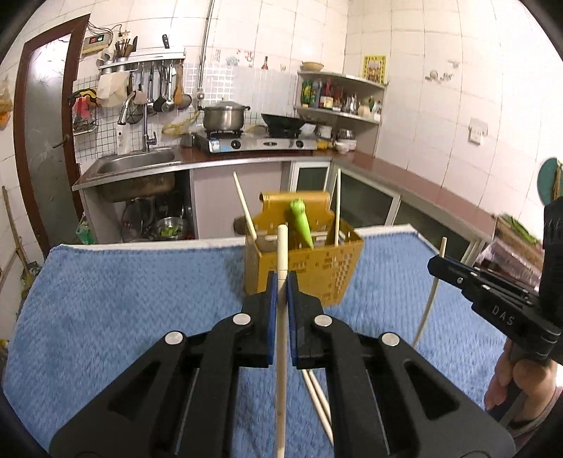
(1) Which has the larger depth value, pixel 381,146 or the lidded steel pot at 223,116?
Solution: pixel 381,146
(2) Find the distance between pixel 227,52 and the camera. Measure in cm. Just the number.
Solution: 116.5
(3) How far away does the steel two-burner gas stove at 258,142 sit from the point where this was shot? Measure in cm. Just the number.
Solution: 115.1
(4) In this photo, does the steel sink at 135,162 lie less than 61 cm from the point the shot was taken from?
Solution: No.
